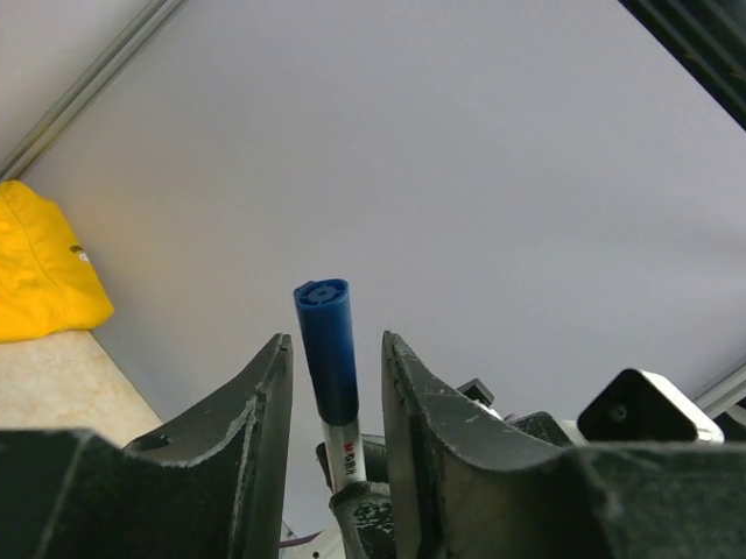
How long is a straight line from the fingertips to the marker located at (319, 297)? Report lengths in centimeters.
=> about 3.4 centimeters
